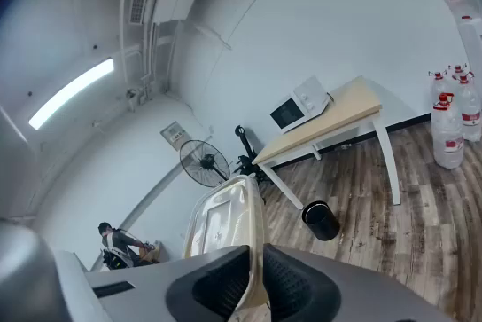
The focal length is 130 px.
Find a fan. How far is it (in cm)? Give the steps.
Pixel: (204, 162)
Endpoints: (190, 176), (217, 150)
Apparent span = √((217 - 190)² + (176 - 150)²) = 37 px
Actual span ≈ 53.2 cm
Depth = focal length × actual span / apparent span = 130 × 53.2 / 37 = 186.9 cm
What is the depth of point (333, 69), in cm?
114.2
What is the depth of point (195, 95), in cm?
249.2
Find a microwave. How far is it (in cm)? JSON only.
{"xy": [307, 101], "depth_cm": 85.1}
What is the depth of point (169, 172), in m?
2.507
